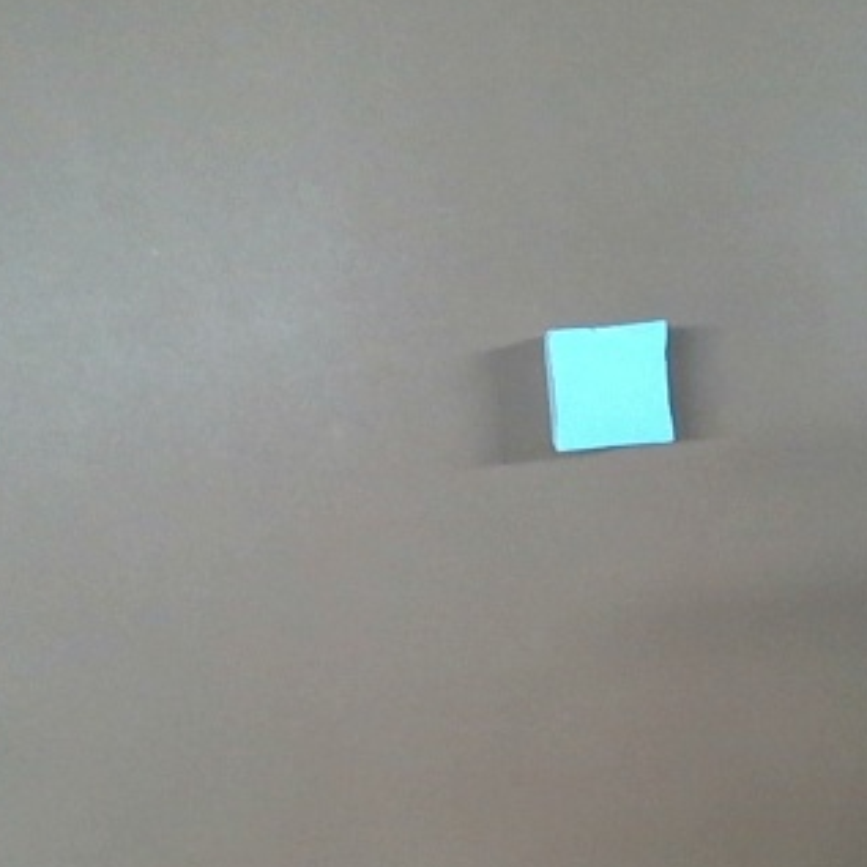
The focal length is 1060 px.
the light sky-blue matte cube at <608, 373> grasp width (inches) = 2.3
